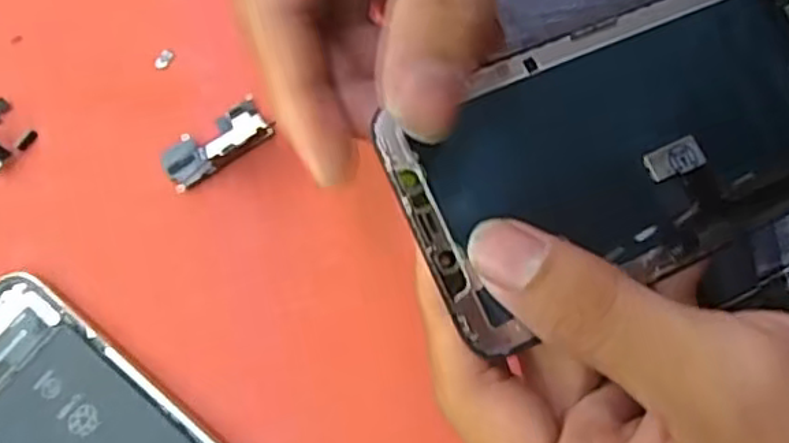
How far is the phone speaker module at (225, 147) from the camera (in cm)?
25.2
